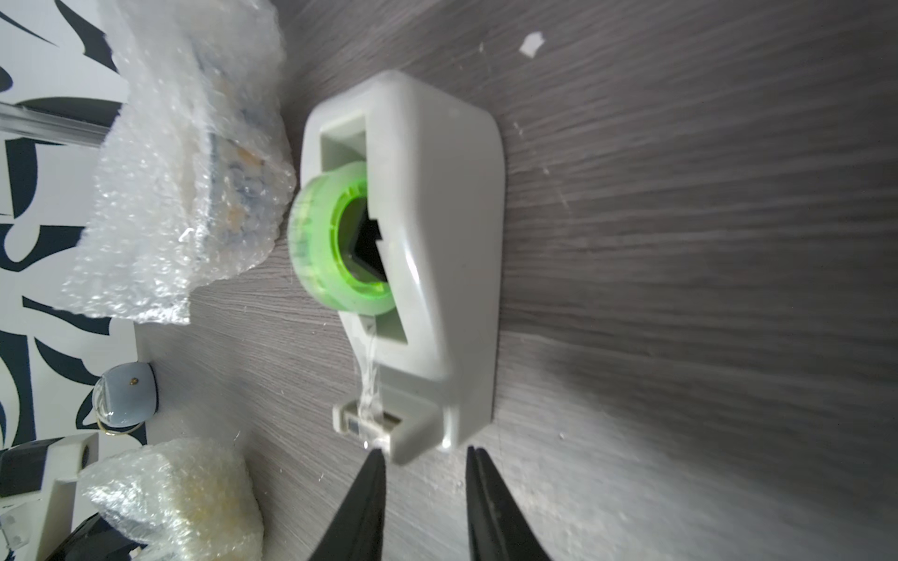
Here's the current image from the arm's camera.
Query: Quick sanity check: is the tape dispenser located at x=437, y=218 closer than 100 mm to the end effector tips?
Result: Yes
